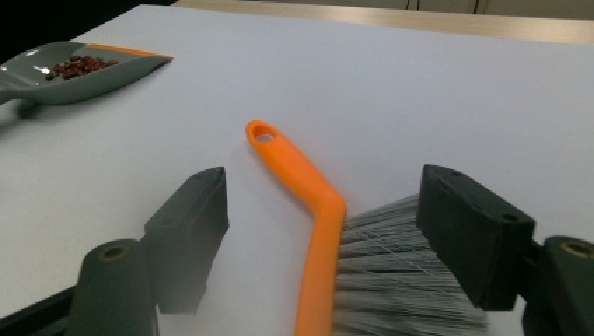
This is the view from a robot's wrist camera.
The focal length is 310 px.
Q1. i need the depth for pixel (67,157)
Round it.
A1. 27 cm

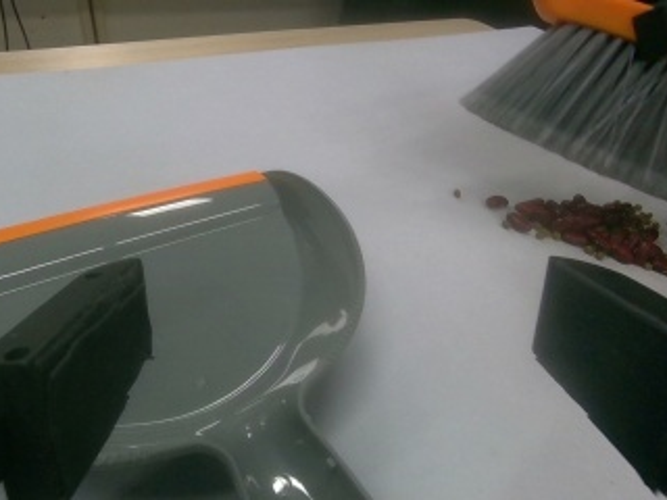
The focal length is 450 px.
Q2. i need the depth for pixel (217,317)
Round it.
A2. 19 cm

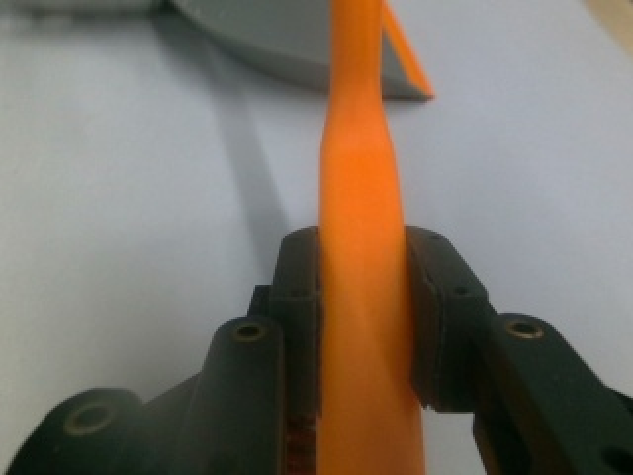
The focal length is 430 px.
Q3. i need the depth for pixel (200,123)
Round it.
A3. 23 cm

